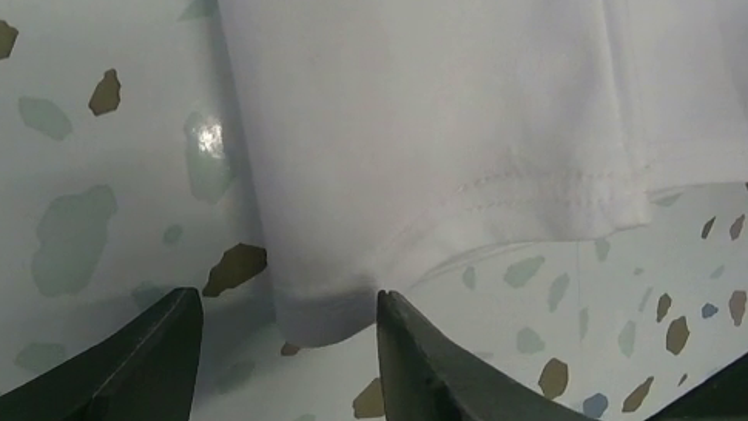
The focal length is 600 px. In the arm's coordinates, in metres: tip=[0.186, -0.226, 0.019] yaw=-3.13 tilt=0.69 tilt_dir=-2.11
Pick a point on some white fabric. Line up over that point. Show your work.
White fabric: at (503, 33)
Going straight down, the gripper lands at: (281, 294)
Error right in the picture: about 0.069 m
Error up in the picture: about 0.064 m
Picture right, in the arm's axes = (cos(yaw), sin(yaw)) = (cos(-3.13), sin(-3.13)) = (-1.000, -0.012)
Picture up, in the arm's axes = (-sin(yaw), cos(yaw)) = (0.012, -1.000)
Move = error right * picture right + error up * picture up = 0.069 * (-1.000, -0.012) + 0.064 * (0.012, -1.000) = (-0.068, -0.065) m
Target = tip + move = (0.186, -0.226) + (-0.068, -0.065) = (0.118, -0.291) m
Length of the move = sqrt((-0.068)^2 + (-0.065)^2) = 0.094 m
Already lined up (within 0.02 m)? 0.094 >= 0.02, so no
